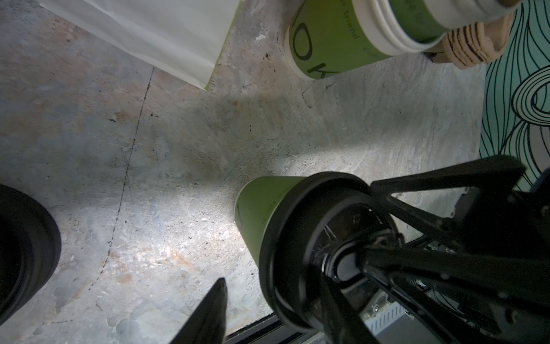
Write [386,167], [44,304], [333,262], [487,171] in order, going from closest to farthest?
1. [333,262]
2. [487,171]
3. [44,304]
4. [386,167]

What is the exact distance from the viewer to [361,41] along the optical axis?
13.2 cm

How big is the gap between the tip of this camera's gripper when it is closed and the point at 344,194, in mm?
56

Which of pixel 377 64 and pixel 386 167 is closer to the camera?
pixel 377 64

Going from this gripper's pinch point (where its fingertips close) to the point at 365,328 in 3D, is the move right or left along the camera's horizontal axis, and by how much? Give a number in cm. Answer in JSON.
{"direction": "right", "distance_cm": 3.2}

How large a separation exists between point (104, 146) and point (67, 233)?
6.8 centimetres

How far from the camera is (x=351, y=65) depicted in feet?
0.531

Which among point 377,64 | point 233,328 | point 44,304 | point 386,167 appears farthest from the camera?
point 386,167

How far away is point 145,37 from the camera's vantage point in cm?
11.2

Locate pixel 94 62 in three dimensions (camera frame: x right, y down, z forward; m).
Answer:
(-0.132, -0.079, 0.143)

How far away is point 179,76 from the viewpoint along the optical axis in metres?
0.157

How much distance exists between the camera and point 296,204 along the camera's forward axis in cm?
10.3

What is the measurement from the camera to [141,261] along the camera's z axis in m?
0.171

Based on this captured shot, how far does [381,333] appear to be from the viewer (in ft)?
1.066

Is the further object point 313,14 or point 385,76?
point 385,76

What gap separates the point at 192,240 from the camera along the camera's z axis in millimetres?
188

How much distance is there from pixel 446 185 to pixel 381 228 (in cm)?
6.5

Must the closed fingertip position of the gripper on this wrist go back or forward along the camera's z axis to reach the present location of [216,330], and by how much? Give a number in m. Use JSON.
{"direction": "back", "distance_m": 0.019}

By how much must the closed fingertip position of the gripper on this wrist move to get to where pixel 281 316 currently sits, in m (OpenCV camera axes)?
(0.005, 0.015, 0.001)

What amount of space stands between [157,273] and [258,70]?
20.8 cm

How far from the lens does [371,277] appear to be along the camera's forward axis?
99 mm

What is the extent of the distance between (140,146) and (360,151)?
26.4 centimetres

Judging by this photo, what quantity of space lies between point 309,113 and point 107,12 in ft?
0.608

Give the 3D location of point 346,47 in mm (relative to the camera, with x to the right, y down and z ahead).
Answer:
(56, -89, 143)

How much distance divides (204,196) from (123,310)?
0.375 feet

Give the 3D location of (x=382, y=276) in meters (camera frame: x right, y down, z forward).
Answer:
(0.055, 0.047, 0.095)

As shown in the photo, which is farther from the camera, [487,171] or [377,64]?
[377,64]
